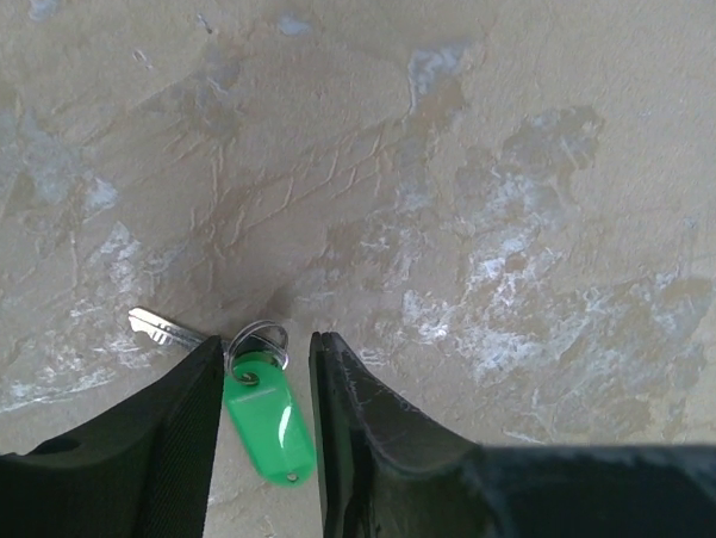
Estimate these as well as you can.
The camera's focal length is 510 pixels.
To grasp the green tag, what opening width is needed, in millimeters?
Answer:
Around 22 millimeters, I'd say.
